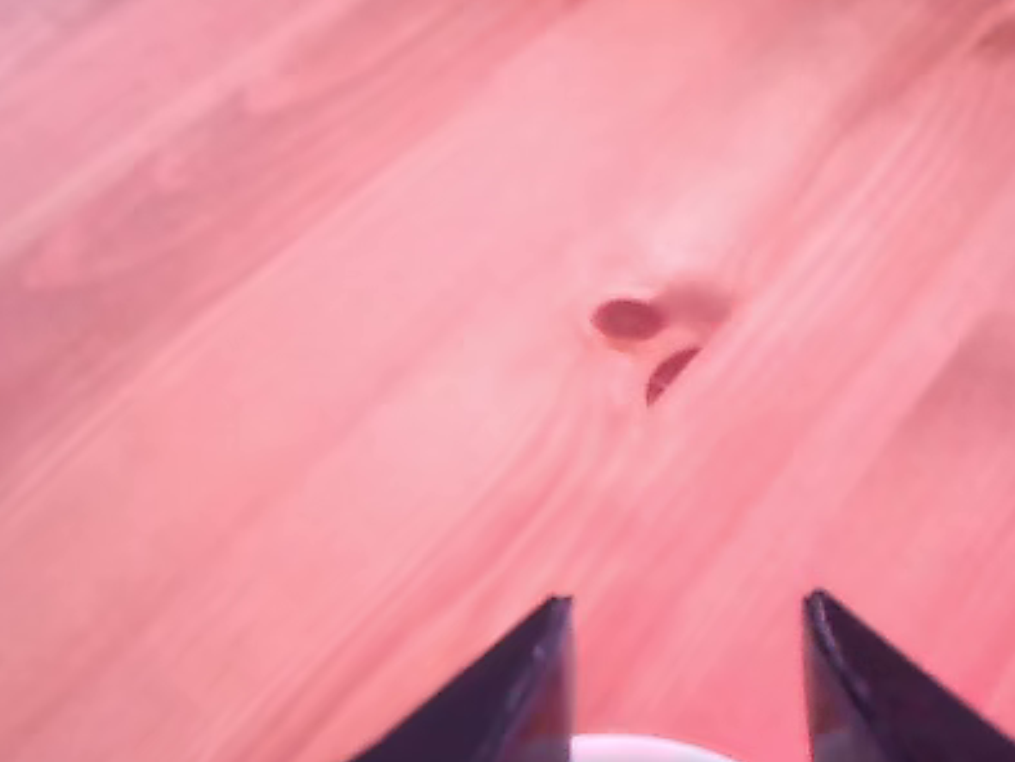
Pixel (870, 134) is 0.0 inches above the table.
